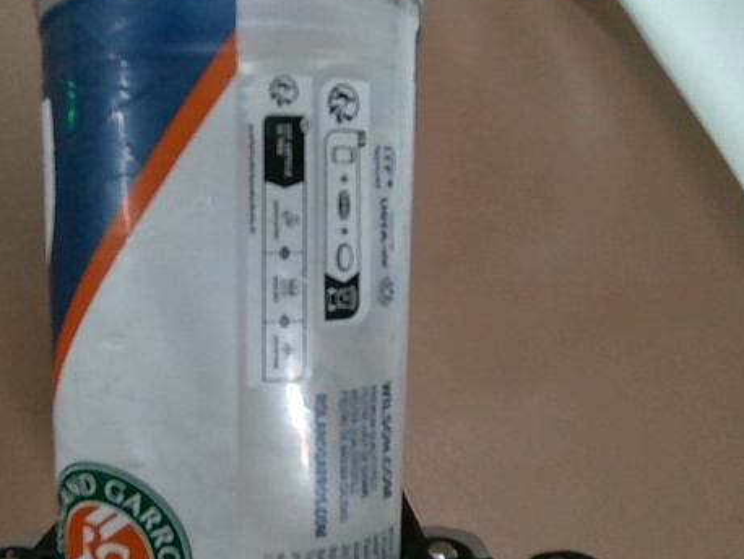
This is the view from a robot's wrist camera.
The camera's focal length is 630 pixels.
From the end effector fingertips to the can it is 0.090 meters.
